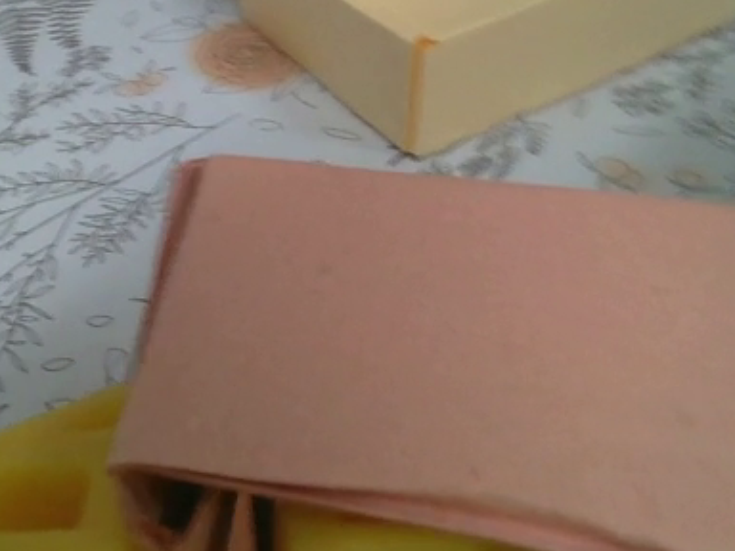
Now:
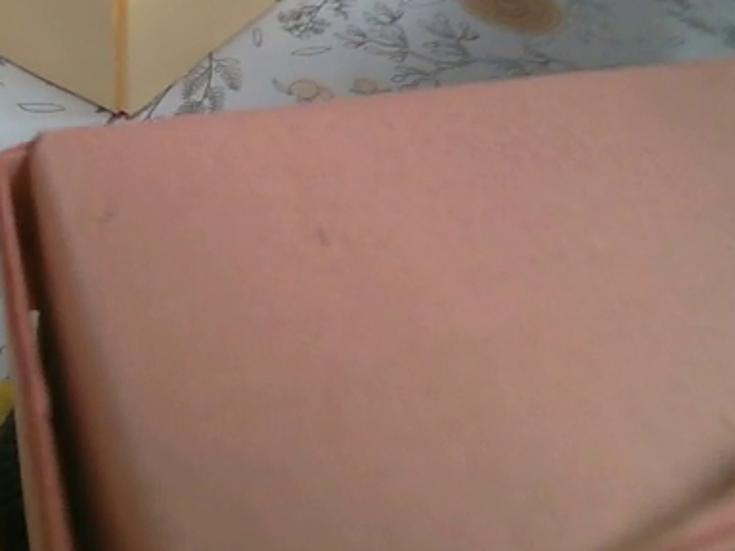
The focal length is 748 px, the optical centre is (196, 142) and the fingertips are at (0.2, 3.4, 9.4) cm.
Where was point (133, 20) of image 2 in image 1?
[428, 71]
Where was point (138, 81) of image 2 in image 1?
[429, 127]
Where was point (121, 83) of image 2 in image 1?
[412, 126]
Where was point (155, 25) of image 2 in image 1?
[453, 79]
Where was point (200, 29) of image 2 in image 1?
[510, 89]
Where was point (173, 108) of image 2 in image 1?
[462, 158]
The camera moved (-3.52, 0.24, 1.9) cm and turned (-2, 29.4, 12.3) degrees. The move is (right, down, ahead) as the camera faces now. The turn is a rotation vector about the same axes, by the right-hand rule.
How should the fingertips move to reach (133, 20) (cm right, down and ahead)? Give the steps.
In image 1: (428, 71)
Lens distortion: small
With the camera's turn undone = (428, 71) rotated by (2, -29.4, -12.3) degrees = (15, 40)
Shift in x = 15 - 133 = -118 px
Pixels from centre = 15 - 196 = -181 px
Depth = (focal length · move right - pixels from centre · move ahead) / shift = (748 · (-3.52) - (-181) · 1.9) / (-118) = (-2632.96 - (-343.9)) / (-118) = -2289.06 / (-118) = 19.4 cm
Right of the camera = (x - centre x) · depth / focal length = (133 - 196) · 19.4 / 748 = -1.6 cm
Down from the camera = (y - centre y) · depth / focal length = (20 - 142) · 19.4 / 748 = -3.2 cm
Offset = (right, down, depth) - fingertips = (-1.6, -3.2, 19.4) - (0.2, 3.4, 9.4) = (-1.8, -6.6, 10.0) cm
Would the fingertips close on that exact spot? no
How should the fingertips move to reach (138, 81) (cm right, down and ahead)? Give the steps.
In image 1: (429, 127)
Lens distortion: small
With the camera's turn undone = (429, 127) rotated by (2, -29.4, -12.3) degrees = (27, 94)
Shift in x = 27 - 138 = -111 px
Pixels from centre = 27 - 196 = -169 px
Depth = (focal length · move right - pixels from centre · move ahead) / shift = (748 · (-3.52) - (-169) · 1.9) / (-111) = (-2632.96 - (-321.1)) / (-111) = -2311.86 / (-111) = 20.8 cm
Right of the camera = (x - centre x) · depth / focal length = (138 - 196) · 20.8 / 748 = -1.6 cm
Down from the camera = (y - centre y) · depth / focal length = (81 - 142) · 20.8 / 748 = -1.7 cm
Offset = (right, down, depth) - fingertips = (-1.6, -1.7, 20.8) - (0.2, 3.4, 9.4) = (-1.8, -5.1, 11.4) cm
Would the fingertips close on that exact spot? no
